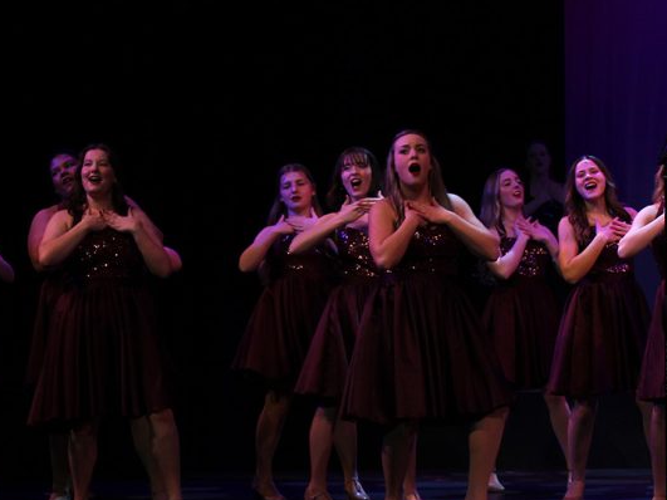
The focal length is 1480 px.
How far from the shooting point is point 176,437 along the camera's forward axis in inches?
229

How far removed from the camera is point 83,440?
5.98m

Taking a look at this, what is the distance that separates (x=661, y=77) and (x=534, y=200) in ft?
7.19

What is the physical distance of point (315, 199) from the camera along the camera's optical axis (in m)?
7.24

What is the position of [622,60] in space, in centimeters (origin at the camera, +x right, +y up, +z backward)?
(207, 136, -1053)

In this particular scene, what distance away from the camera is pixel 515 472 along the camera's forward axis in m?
9.28

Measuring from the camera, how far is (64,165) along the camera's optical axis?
23.9ft

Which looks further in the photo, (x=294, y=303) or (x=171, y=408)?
(x=294, y=303)

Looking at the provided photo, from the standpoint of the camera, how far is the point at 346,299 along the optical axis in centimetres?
656

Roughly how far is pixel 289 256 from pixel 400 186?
1.89 meters

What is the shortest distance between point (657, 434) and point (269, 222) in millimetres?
2231

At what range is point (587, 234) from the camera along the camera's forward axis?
648 centimetres

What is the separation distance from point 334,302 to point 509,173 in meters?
1.37

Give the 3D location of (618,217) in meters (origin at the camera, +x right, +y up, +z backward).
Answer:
(1.28, 0.14, -6.58)

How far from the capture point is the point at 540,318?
746 cm

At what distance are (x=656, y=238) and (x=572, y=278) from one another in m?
0.42

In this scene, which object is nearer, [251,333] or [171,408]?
[171,408]

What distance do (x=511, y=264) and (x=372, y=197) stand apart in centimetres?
79

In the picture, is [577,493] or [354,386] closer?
[354,386]

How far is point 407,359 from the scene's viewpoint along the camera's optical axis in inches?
206

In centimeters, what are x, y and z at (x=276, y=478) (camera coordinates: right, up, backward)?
(-35, -142, -931)
